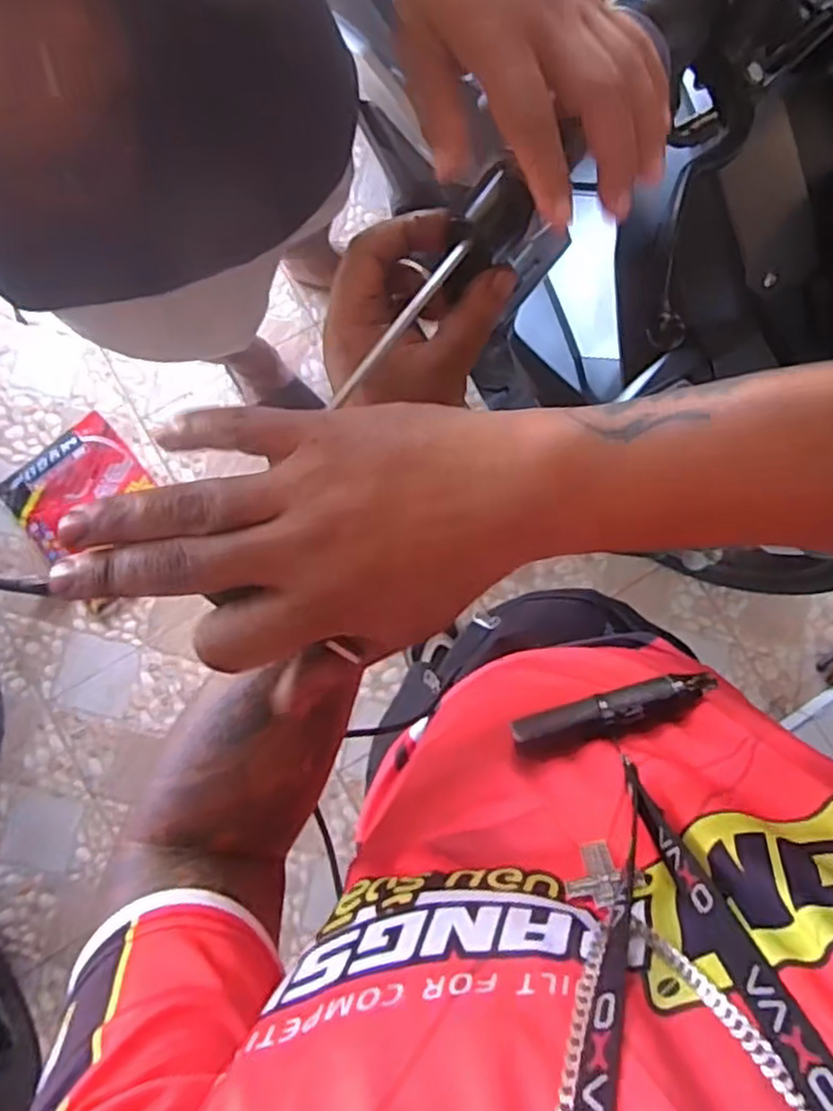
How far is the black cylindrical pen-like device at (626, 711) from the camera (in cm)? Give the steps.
Opposite edges: (513, 742), (717, 685)
Physical size ≈ 11.7 cm
Size in the image = sqrt((717 - 513)^2 + (742 - 685)^2) = 212 px
Focal length ≈ 720 px
Distance from the camera = focal length * physical size / size in the image = 720 * 11.7 / 212 = 39.7 cm
